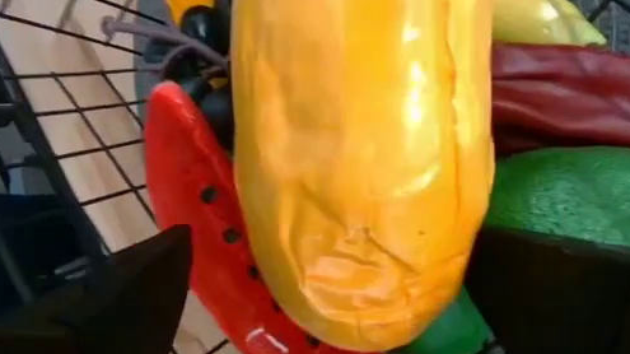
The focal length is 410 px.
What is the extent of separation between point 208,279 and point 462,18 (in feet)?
0.32

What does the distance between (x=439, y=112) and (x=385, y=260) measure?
0.03 m

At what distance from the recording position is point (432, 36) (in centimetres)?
8.0

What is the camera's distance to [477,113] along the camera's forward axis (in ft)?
0.28

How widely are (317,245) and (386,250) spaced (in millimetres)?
14

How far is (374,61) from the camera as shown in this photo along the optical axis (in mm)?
79

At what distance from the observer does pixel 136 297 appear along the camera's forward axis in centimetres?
7.3

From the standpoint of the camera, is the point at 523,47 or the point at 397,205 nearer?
the point at 397,205

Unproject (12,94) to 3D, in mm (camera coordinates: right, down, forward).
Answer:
(-251, -68, 321)

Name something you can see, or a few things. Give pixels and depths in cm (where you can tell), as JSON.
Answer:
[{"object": "watermelon slice", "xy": [201, 205], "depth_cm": 12.1}, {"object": "lime", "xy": [597, 195]}, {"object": "orange mango", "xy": [362, 129], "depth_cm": 8.1}, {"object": "red chili", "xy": [584, 92], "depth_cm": 12.6}]

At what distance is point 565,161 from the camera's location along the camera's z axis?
0.12 m

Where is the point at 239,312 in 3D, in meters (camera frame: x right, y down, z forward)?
(-0.023, 0.042, 0.127)

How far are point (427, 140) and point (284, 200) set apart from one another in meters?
0.03

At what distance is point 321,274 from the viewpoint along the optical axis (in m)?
0.09

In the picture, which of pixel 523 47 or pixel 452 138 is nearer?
pixel 452 138

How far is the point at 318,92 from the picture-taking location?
3.22 inches

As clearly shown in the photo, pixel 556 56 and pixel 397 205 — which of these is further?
pixel 556 56

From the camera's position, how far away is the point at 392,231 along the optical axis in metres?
0.08
